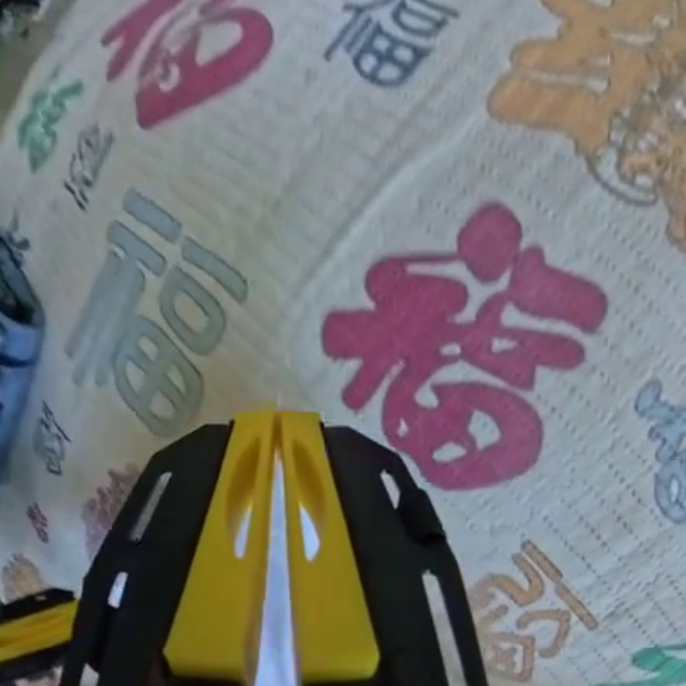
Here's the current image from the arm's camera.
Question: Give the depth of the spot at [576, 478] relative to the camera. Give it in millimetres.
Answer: In camera coordinates, the spot at [576, 478] has a depth of 172 mm.

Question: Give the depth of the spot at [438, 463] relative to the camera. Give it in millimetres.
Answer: In camera coordinates, the spot at [438, 463] has a depth of 195 mm.

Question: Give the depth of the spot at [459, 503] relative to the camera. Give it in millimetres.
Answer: In camera coordinates, the spot at [459, 503] has a depth of 191 mm.

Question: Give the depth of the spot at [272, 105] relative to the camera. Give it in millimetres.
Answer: In camera coordinates, the spot at [272, 105] has a depth of 225 mm.

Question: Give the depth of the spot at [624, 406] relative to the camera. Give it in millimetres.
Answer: In camera coordinates, the spot at [624, 406] has a depth of 165 mm.

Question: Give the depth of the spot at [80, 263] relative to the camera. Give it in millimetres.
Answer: In camera coordinates, the spot at [80, 263] has a depth of 287 mm.

